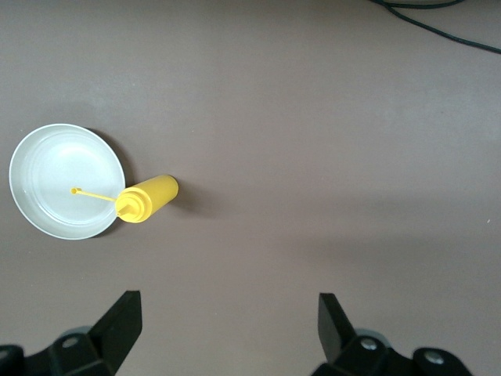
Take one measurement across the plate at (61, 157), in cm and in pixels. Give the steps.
True span ≈ 19.8 cm
Opposite edges: (51, 235), (80, 126)
Apparent span = √((80 - 51)² + (235 - 126)²) = 113 px
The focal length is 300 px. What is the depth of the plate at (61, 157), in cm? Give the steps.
Depth = focal length · true span / apparent span = 300 · 19.8 / 113 = 52.6 cm
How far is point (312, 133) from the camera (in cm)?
50.7
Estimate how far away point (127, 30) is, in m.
0.489
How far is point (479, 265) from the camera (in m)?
0.537
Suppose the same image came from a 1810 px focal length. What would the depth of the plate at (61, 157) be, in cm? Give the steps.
Depth = focal length · true span / apparent span = 1810 · 19.8 / 113 = 317.2 cm
